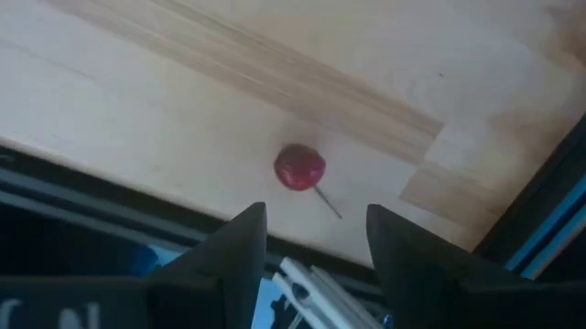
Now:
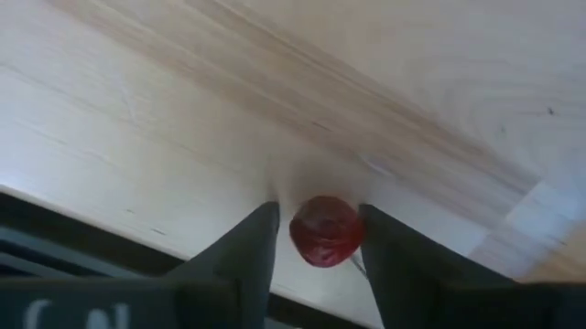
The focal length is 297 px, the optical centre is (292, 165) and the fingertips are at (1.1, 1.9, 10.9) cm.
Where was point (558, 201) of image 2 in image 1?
[460, 140]
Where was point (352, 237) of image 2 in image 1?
[317, 171]
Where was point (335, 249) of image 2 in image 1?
[306, 179]
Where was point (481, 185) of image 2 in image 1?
[403, 131]
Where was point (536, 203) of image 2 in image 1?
[445, 142]
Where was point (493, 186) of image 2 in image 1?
[412, 132]
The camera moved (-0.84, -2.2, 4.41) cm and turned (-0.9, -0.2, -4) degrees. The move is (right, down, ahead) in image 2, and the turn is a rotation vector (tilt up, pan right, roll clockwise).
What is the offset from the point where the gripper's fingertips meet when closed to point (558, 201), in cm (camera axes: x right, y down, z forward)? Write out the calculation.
Match in image 1: (460, 140)
Lens distortion: small
With the camera's turn undone = (460, 140) rotated by (0.9, 0.2, 4) degrees = (463, 147)
Shift in x = 463 - 558 = -95 px
Pixels from centre = 463 - 292 = 171 px
Depth = (focal length * move right - pixels from centre * move ahead) / shift = (297 * (-0.84) - 171 * 4.41) / (-95) = (-249.48 - 754.11) / (-95) = -1003.59 / (-95) = 10.6 cm
Right of the camera = (x - centre x) * depth / focal length = (558 - 292) * 10.6 / 297 = 9.5 cm
Down from the camera = (y - centre y) * depth / focal length = (201 - 165) * 10.6 / 297 = 1.3 cm
From the fingertips = (right, down, depth) - fingertips = (9.5, 1.3, 10.6) - (1.1, 1.9, 10.9) = (8.4, -0.6, -0.3) cm
Between the fingers? no
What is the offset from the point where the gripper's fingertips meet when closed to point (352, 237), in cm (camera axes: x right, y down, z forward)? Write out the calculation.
Match in image 1: (317, 171)
Lens distortion: small
With the camera's turn undone = (317, 171) rotated by (0.9, 0.2, 4) degrees = (318, 168)
Shift in y = 168 - 237 = -69 px
Pixels from centre = 168 - 165 = 3 px
Depth = (focal length * move down - pixels from centre * move ahead) / shift = (297 * (-2.2) - 3 * 4.41) / (-69) = (-653.4 - 13.23) / (-69) = -666.63 / (-69) = 9.7 cm
Right of the camera = (x - centre x) * depth / focal length = (352 - 292) * 9.7 / 297 = 2.0 cm
Down from the camera = (y - centre y) * depth / focal length = (237 - 165) * 9.7 / 297 = 2.4 cm
From the fingertips = (right, down, depth) - fingertips = (2.0, 2.4, 9.7) - (1.1, 1.9, 10.9) = (0.9, 0.5, -1.2) cm
Between the fingers? yes
